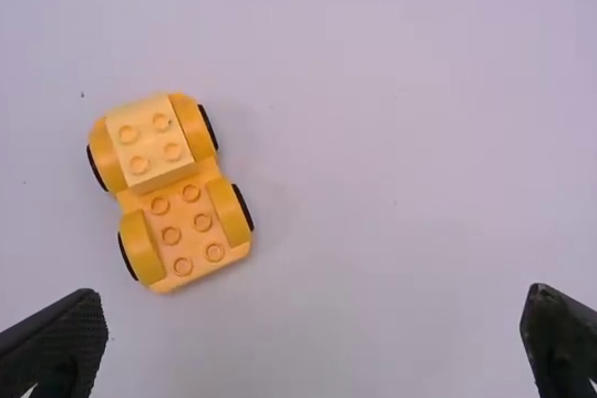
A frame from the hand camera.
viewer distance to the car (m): 0.21
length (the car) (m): 0.09
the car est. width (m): 0.05
